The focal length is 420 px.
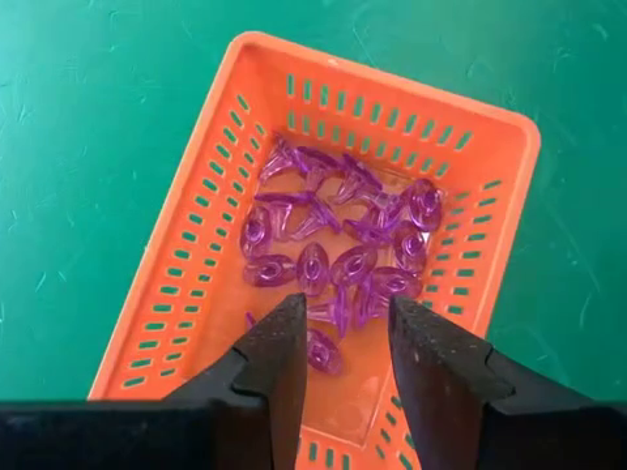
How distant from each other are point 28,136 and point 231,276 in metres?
0.13

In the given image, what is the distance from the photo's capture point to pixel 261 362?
0.07 meters

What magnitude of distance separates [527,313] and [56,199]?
0.23m

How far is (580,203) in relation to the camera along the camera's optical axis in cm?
19.8

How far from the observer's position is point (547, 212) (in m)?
0.20

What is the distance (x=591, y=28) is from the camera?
20.9 cm

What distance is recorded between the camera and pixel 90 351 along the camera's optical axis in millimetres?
193

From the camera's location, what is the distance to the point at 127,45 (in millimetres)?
213

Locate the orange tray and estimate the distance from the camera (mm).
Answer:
[183,280], 162 mm

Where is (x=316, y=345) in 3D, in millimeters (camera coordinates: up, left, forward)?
(-49, -1, 187)

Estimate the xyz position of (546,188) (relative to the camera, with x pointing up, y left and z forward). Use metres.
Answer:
(0.022, -0.110, 0.200)

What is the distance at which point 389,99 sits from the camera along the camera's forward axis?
15.5 cm

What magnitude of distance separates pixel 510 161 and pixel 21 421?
15.4 centimetres

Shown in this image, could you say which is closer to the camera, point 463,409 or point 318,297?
point 463,409

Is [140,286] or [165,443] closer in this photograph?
[165,443]

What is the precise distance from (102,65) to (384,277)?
0.17 m

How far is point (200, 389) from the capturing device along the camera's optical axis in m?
0.06

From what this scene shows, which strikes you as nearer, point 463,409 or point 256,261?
point 463,409
